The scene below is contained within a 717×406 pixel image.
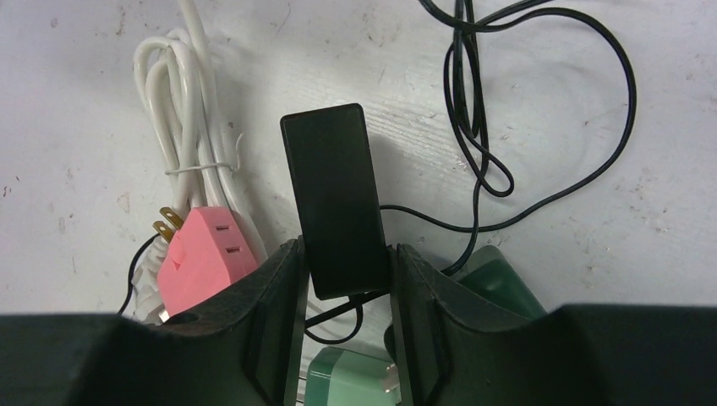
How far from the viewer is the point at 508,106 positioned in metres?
0.18

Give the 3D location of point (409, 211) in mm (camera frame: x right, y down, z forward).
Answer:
(28, 5, 192)

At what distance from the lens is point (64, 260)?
0.26 m

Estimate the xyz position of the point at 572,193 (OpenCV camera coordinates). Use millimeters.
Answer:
(102, -4, 172)

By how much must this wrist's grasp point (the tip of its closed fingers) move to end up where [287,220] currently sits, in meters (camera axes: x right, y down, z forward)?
(-0.037, -0.008, 0.063)

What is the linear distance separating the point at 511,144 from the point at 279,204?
12.9 centimetres

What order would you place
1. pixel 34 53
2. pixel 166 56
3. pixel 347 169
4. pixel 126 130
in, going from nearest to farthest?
pixel 347 169 < pixel 166 56 < pixel 126 130 < pixel 34 53

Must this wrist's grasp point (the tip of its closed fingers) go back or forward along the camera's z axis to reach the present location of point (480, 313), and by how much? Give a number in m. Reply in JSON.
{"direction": "back", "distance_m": 0.076}

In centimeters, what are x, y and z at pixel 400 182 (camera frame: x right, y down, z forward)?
(2.3, -1.1, 19.4)

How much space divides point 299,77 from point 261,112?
0.03 m

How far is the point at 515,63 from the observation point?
0.18 metres

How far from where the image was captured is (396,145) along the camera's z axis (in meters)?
0.20

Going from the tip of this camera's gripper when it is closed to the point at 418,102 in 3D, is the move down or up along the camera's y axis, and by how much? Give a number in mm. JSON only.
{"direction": "up", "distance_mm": 70}

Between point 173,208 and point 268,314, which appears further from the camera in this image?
point 173,208

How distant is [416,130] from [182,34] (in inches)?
5.79

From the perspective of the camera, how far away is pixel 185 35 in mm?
210

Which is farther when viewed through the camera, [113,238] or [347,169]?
[113,238]

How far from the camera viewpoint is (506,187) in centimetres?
18.0

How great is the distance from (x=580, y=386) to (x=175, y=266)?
0.628ft

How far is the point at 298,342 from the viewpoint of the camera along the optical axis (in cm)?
12.2

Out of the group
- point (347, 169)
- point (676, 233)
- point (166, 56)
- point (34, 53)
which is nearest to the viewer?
point (347, 169)

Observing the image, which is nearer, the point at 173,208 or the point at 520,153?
the point at 520,153

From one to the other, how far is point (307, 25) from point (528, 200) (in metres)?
0.15

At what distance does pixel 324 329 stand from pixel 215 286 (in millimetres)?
68

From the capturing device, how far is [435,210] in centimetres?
18.9

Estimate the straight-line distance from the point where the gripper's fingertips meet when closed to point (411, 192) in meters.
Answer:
0.06

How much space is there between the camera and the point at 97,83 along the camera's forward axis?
0.820 ft
